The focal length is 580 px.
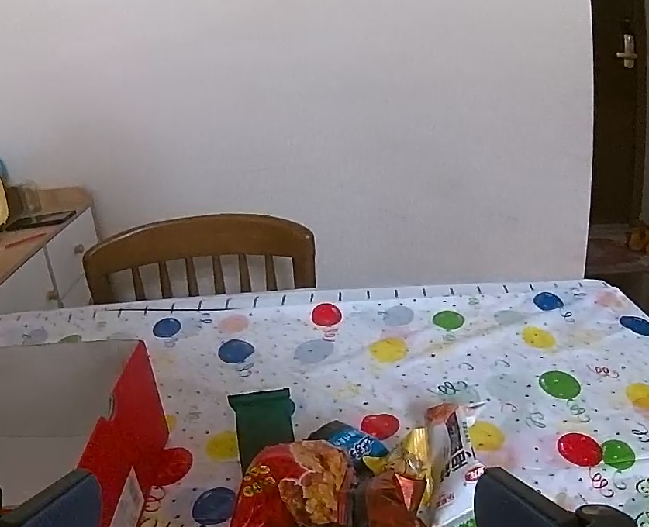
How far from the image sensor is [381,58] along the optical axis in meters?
1.266

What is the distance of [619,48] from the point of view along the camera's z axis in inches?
105.64

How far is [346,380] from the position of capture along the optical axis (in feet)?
1.933

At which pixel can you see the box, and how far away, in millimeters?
(115,439), 396 millimeters

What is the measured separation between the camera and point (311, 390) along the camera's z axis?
577 millimetres

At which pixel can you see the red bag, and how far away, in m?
(295,494), 0.344 m

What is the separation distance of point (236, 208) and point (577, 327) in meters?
0.929

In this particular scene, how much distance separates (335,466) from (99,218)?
119.4 cm

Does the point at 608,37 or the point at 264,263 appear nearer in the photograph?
the point at 264,263

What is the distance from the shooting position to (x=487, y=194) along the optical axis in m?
1.383

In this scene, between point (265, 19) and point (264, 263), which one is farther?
point (265, 19)

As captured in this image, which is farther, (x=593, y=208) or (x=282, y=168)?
(x=593, y=208)

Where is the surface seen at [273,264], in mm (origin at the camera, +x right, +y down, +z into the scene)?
(-96, 2, 1096)

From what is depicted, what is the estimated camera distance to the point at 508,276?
1459 millimetres

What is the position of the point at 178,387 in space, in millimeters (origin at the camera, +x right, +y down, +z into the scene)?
(-155, 130, 598)

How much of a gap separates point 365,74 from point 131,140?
0.570 m

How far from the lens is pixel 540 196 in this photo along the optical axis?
1.383 meters

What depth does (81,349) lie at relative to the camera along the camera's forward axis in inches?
19.26

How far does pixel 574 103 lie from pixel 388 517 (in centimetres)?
124.3
